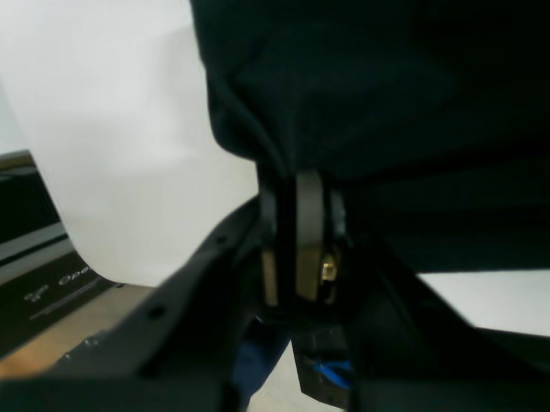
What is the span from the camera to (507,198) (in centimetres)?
12.1

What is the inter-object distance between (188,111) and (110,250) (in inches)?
6.92

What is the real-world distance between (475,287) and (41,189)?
4.072 ft

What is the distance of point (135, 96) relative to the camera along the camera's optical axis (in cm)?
22.2

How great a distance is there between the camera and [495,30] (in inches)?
4.52

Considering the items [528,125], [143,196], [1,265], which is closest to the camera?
[528,125]

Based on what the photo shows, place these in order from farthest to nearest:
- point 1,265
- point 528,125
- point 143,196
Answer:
point 1,265 → point 143,196 → point 528,125

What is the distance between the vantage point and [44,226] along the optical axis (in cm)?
98.5

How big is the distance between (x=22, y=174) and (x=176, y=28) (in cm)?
113.8

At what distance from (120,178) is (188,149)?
85mm

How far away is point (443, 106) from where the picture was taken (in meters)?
0.121

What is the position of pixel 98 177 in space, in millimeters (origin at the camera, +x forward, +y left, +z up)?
(275, 149, 24)

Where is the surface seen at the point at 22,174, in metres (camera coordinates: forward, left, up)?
(1.046, 0.801, 0.101)

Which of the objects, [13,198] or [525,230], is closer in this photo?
[525,230]

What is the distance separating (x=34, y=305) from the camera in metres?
1.004

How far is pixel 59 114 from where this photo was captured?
27.5 centimetres

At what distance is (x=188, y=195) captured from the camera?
226mm

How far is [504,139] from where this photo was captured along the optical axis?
0.117 metres

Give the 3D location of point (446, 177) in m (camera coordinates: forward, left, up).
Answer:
(0.127, -0.073, 0.012)

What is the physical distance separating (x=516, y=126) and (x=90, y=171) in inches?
11.83

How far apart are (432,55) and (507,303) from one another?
0.125 m

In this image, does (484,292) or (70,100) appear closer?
(484,292)

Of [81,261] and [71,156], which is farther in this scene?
[81,261]
